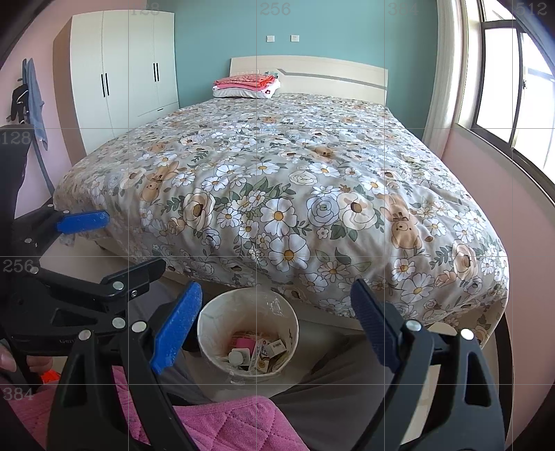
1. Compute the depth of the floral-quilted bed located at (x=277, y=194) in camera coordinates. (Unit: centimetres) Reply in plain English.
Looks like 42.6 cm.
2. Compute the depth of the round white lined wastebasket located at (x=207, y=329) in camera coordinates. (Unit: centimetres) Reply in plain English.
50.8 cm.
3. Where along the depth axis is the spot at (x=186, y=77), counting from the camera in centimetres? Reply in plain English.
About 219.2 cm from the camera.
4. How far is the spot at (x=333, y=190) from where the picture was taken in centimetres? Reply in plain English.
It's 42.6 cm away.
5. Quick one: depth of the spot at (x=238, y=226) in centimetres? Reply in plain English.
That's 42.0 cm.
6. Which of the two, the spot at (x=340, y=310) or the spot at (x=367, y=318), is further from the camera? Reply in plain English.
It's the spot at (x=340, y=310).
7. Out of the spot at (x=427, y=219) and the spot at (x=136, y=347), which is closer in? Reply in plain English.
It looks like the spot at (x=136, y=347) is nearer.
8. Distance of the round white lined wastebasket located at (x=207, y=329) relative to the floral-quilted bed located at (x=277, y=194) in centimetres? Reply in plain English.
roughly 39.7 cm
